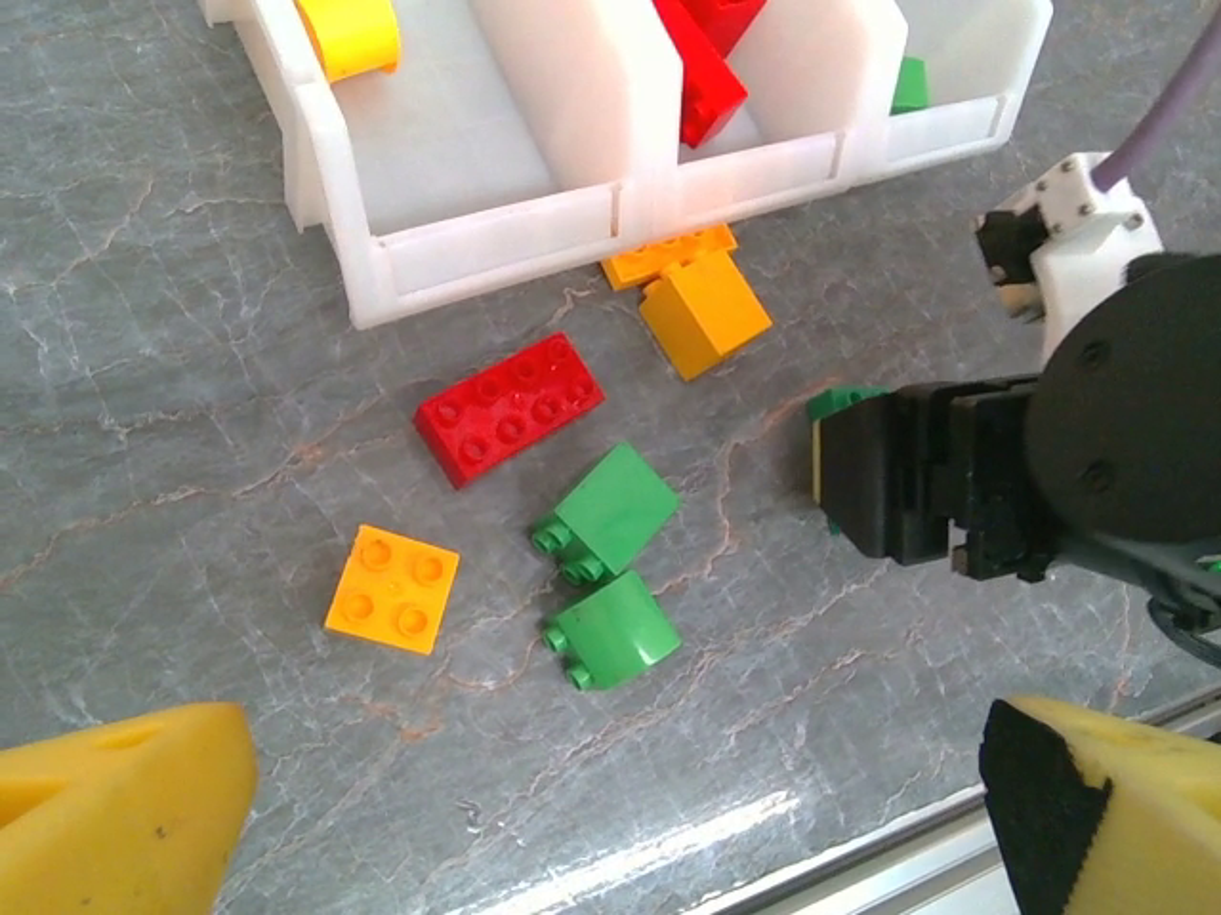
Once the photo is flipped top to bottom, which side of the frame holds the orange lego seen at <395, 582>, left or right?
left
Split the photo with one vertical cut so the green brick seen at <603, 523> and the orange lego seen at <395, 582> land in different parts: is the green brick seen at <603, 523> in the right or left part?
right
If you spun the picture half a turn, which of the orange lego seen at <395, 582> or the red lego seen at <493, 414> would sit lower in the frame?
the red lego
